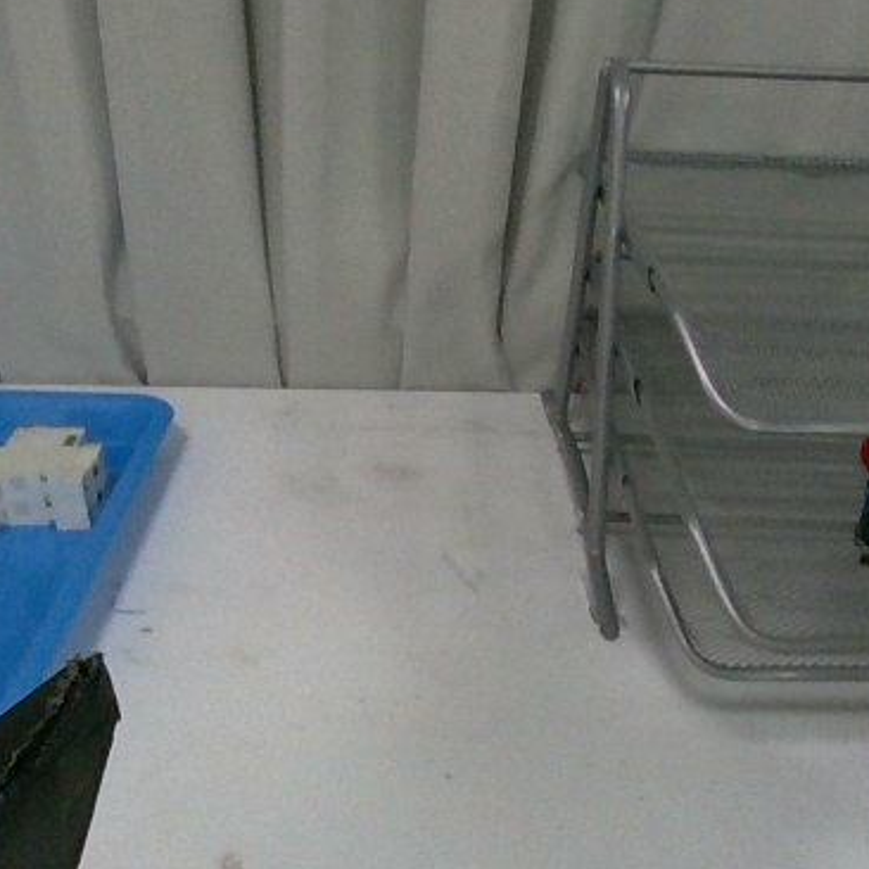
(1) Should the jaws be shifted right to match up with the rack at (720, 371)? Answer yes or no.
Solution: yes
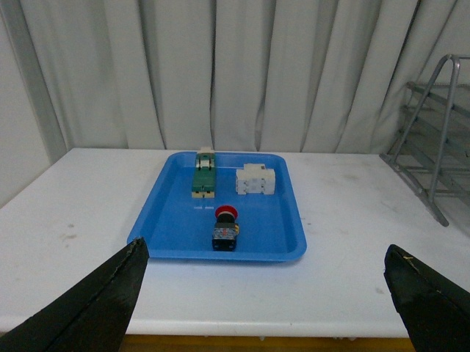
(2) Should the jaws be shifted right to match up with the blue tray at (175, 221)? Answer yes or no.
Solution: no
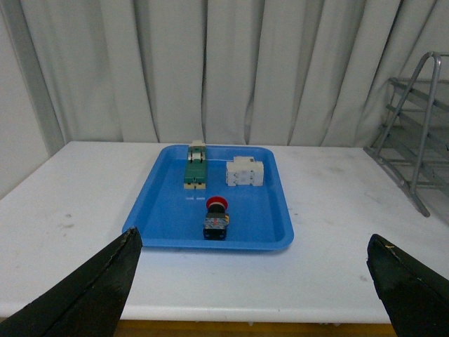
(3) Should the jaws be shifted right to match up with the blue tray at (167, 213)? Answer yes or no.
Solution: no
